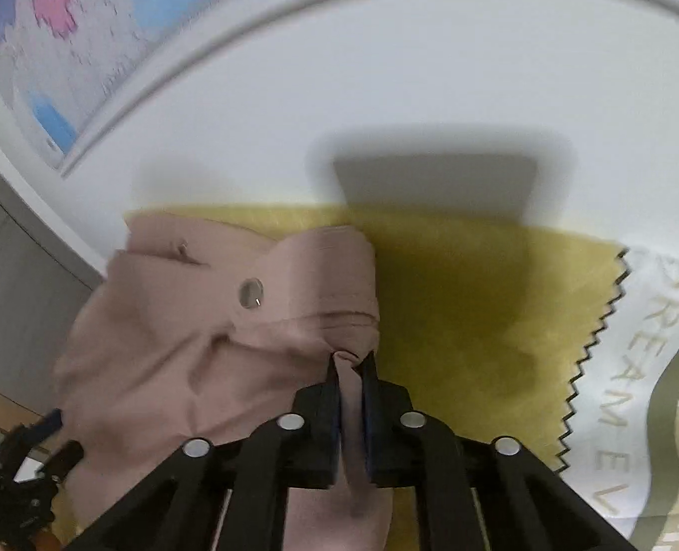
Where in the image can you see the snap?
(251, 292)

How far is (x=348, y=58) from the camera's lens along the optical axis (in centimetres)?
8.2

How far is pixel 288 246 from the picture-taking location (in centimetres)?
14.3

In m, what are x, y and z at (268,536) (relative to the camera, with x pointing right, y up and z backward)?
(-0.014, -0.049, -0.041)

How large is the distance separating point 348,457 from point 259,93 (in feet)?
0.465

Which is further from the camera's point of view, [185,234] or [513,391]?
[185,234]

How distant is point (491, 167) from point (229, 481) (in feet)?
0.404

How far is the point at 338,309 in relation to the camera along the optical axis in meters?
0.126

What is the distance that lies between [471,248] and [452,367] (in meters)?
0.056

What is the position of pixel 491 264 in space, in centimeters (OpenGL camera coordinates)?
(6.2, 0.5, -11.6)

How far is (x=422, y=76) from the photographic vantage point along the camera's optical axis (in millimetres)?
77

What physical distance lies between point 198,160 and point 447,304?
165 millimetres

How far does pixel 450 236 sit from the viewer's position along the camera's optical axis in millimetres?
122

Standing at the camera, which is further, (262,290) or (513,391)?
(262,290)

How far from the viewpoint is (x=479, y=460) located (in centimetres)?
6.4

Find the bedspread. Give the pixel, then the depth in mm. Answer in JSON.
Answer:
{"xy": [472, 311], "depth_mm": 128}

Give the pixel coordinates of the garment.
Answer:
(172, 361)

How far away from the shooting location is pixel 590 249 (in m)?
0.089

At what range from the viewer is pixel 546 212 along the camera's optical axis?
0.092m
